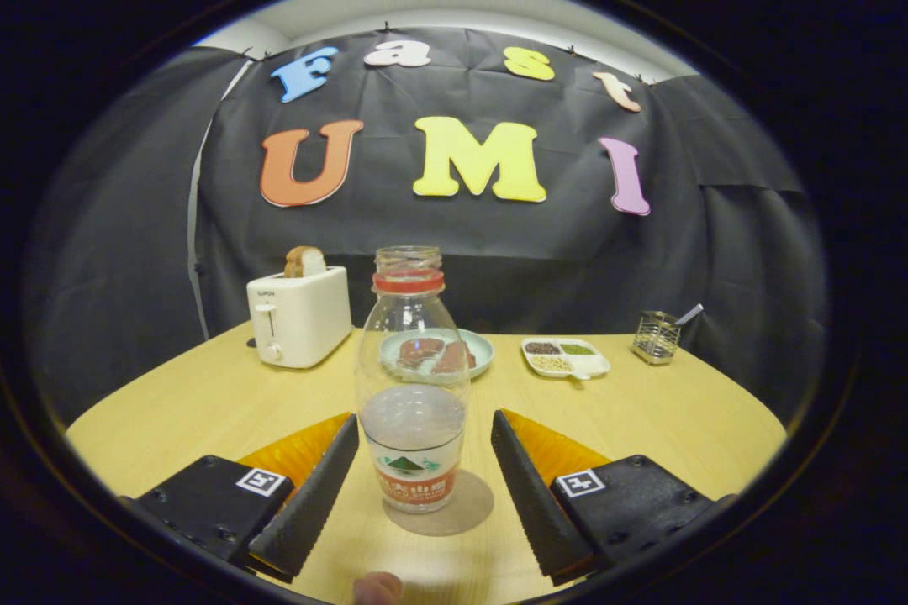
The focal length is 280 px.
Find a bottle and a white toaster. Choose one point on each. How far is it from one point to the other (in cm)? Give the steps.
Bottle: pixel (412, 368), depth ≈ 11.7 cm
White toaster: pixel (300, 305), depth ≈ 38.8 cm
Difference across the image ≈ 18.8 cm
Depth difference = 38.8 − 11.7 = 27.1 cm
Distance = √(difference across the image² + depth difference²) = √(18.8² + 27.1²) = 33.0 cm
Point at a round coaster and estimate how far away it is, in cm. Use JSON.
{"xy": [468, 507], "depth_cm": 18.1}
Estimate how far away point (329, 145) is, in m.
0.581
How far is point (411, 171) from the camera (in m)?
0.597
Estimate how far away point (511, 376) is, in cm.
41.0
